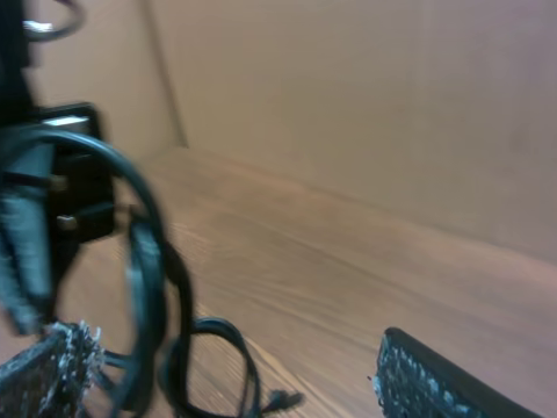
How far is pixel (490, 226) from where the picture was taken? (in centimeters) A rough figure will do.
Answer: around 64 cm
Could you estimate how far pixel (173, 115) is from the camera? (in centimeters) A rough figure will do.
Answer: around 111 cm
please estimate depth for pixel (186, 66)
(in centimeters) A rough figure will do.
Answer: around 95 cm
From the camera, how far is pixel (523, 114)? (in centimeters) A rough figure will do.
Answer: around 53 cm
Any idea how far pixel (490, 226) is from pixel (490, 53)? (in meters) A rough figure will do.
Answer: around 0.27 m
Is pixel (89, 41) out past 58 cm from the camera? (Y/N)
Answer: Y
